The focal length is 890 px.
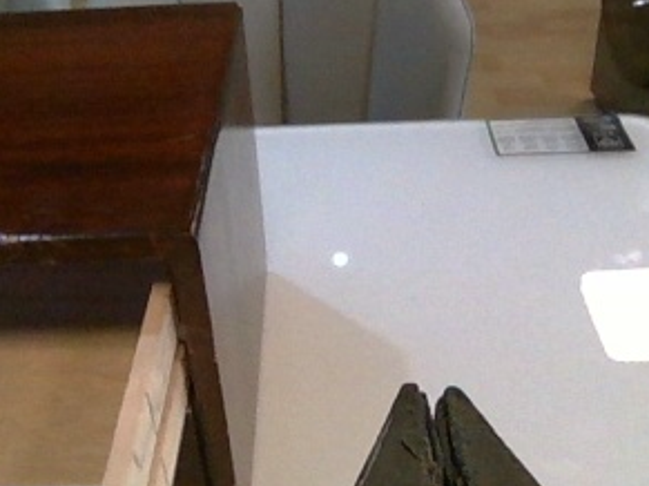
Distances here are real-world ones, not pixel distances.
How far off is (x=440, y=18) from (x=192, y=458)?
0.732m

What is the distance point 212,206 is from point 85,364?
9.6 cm

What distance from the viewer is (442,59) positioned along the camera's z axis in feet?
3.415

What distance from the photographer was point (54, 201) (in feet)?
1.249

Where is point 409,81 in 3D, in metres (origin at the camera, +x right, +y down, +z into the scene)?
(0.104, -0.198, 1.082)

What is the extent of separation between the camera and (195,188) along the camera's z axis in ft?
1.263

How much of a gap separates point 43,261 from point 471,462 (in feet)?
1.018

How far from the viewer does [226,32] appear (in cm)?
53.3

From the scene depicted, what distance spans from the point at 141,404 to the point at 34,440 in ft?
0.264

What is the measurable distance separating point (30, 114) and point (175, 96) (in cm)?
7.3

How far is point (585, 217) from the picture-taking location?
76.6 centimetres

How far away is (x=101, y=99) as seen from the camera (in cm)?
46.2

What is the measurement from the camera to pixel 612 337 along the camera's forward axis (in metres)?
0.641

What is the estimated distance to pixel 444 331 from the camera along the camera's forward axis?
0.652 m

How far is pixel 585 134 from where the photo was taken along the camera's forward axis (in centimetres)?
87.4

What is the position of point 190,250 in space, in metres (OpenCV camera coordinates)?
(-0.054, 0.003, 0.363)

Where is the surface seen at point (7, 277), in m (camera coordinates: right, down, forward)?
(-0.131, 0.014, 0.371)

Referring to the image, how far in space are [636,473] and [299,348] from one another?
0.240 m
